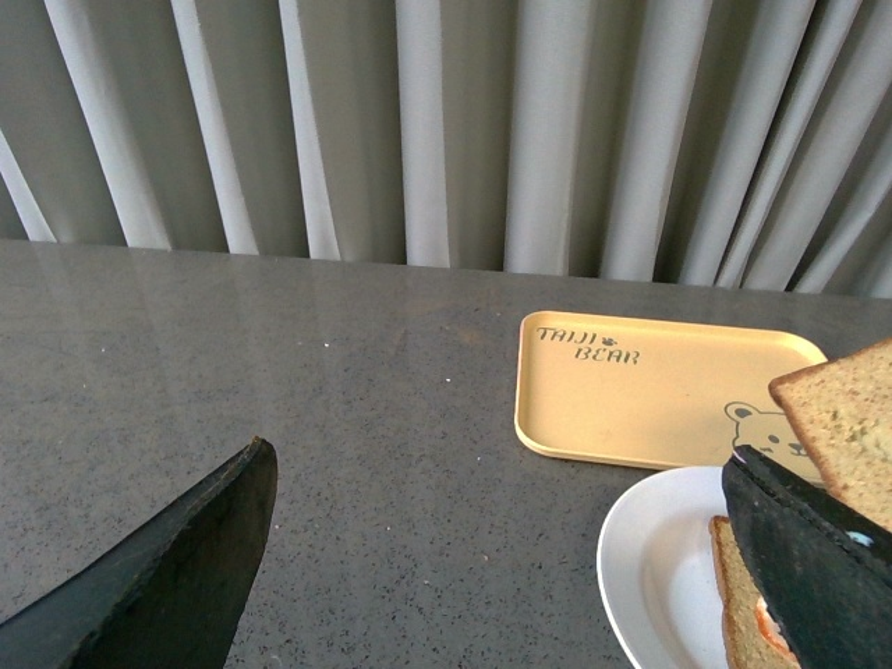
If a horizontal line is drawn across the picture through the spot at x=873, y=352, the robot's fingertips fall below it.
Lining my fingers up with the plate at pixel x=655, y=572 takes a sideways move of 12 cm right.
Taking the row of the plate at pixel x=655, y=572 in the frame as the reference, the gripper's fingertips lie above it.
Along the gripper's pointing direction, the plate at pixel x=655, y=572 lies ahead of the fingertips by 15 cm.
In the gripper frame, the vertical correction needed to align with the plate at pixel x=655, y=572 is 23 cm down.
